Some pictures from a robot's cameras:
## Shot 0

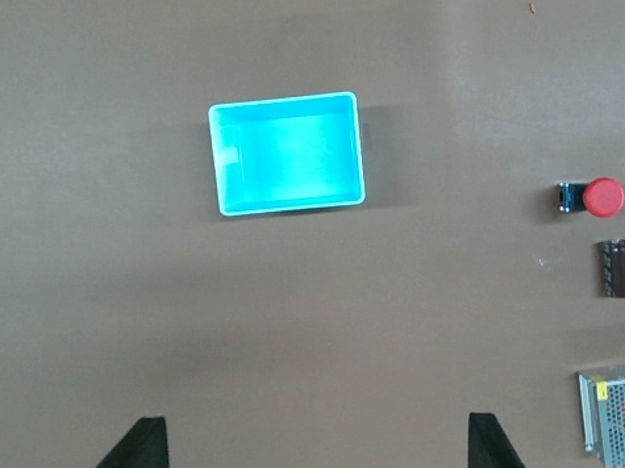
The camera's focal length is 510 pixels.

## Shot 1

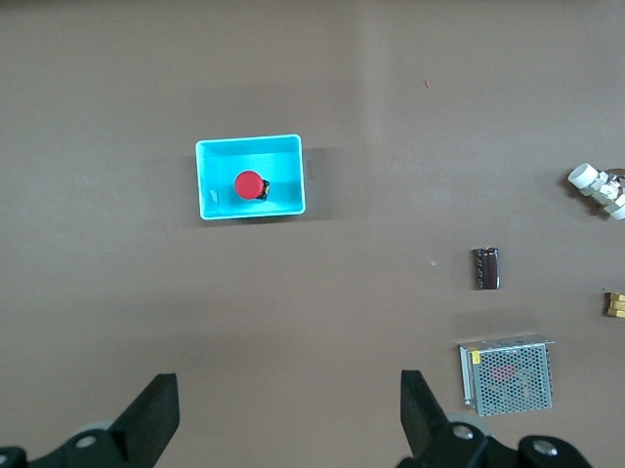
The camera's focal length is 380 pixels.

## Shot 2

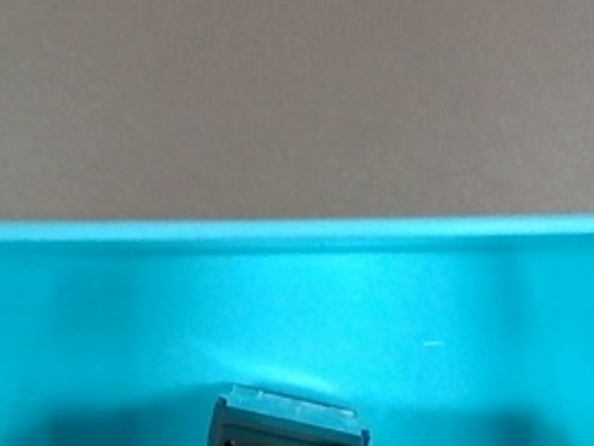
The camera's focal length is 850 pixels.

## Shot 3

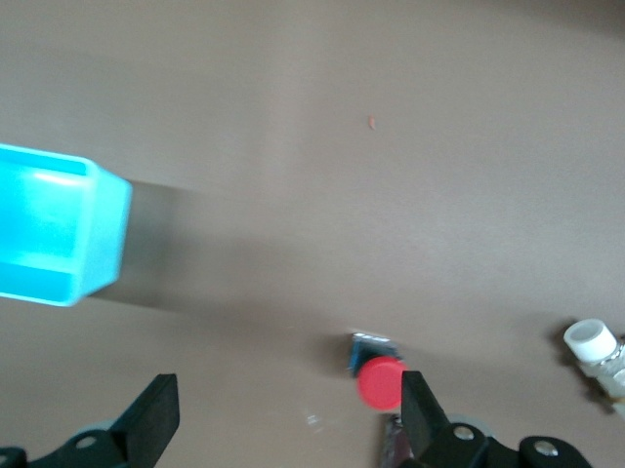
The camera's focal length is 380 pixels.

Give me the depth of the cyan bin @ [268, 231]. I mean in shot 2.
~6.4 inches

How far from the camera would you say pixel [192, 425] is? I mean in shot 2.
~8.8 inches

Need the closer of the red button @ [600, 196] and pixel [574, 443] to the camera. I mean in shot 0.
The red button @ [600, 196]

